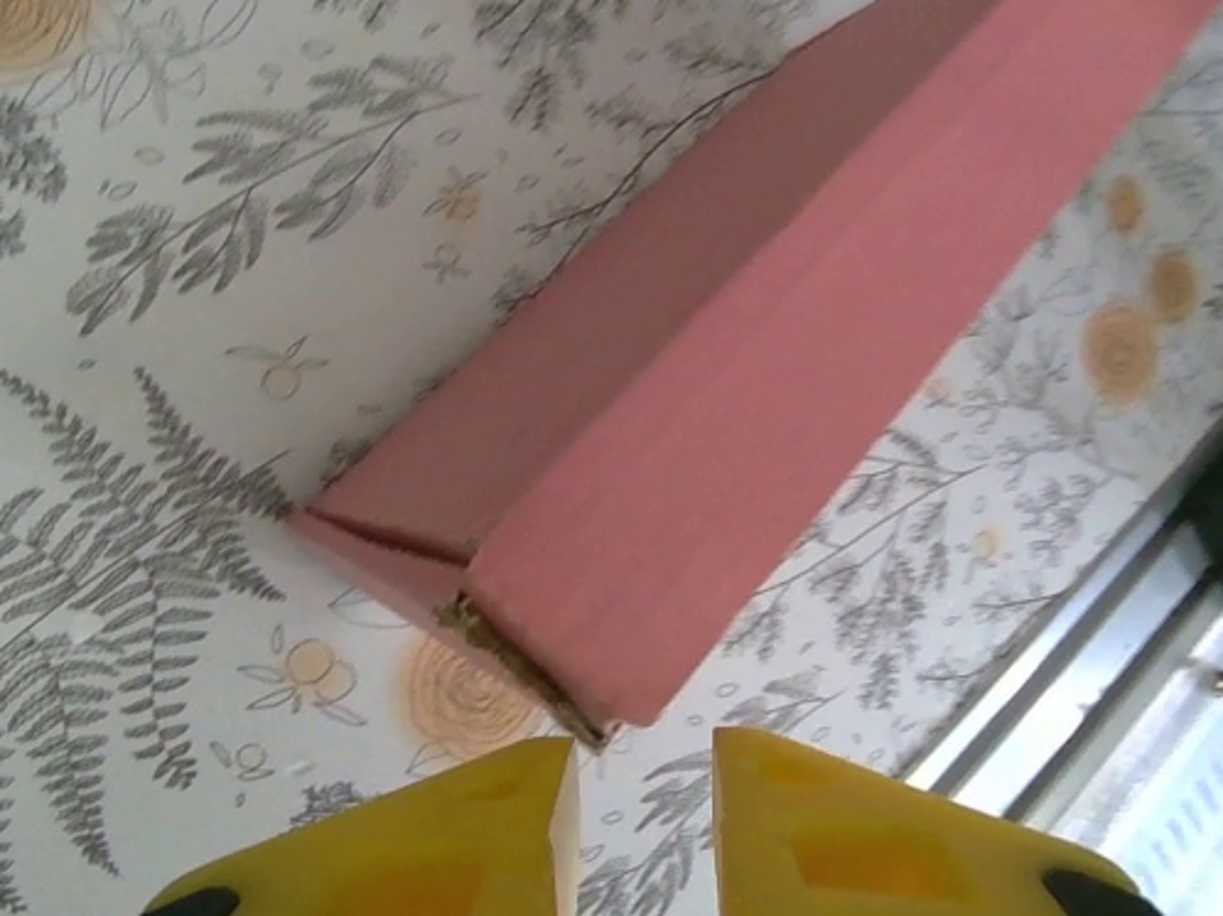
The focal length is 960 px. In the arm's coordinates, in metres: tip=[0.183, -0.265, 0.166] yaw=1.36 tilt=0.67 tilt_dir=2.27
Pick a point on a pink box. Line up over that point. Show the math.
Pink box: pixel (583, 504)
Going straight down, the gripper lands at: (358, 606)
Offset right in the picture ≈ 0.005 m
Offset up in the picture ≈ 0.026 m
Picture right, in the arm's axes = (cos(yaw), sin(yaw)) = (cos(1.36), sin(1.36)) = (0.209, 0.978)
Picture up, in the arm's axes = (-sin(yaw), cos(yaw)) = (-0.978, 0.209)
Move = offset right × picture right + offset up × picture up = 0.005 × (0.209, 0.978) + 0.026 × (-0.978, 0.209) = (-0.024, 0.010) m
Target = tip + move = (0.183, -0.265) + (-0.024, 0.010) = (0.159, -0.255) m
Length of the move = √((-0.024)² + 0.010²) = 0.026 m
Already lined up (within 0.02 m)? 0.026 ≥ 0.02, so no
